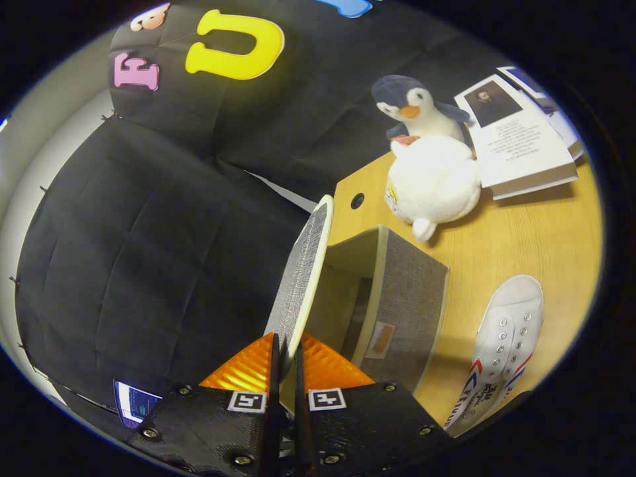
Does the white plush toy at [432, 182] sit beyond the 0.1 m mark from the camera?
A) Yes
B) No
A) Yes
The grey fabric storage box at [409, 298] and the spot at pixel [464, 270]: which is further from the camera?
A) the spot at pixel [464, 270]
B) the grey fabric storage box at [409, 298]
A) the spot at pixel [464, 270]
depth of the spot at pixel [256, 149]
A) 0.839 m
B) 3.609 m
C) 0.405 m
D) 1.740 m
A) 0.839 m
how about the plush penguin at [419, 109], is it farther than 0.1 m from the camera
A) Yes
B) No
A) Yes
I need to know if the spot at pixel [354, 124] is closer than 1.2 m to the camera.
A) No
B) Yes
B) Yes
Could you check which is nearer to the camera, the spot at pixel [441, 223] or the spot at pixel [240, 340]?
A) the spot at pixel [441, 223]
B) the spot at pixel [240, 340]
A) the spot at pixel [441, 223]
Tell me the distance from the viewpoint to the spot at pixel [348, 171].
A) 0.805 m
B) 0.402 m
A) 0.805 m
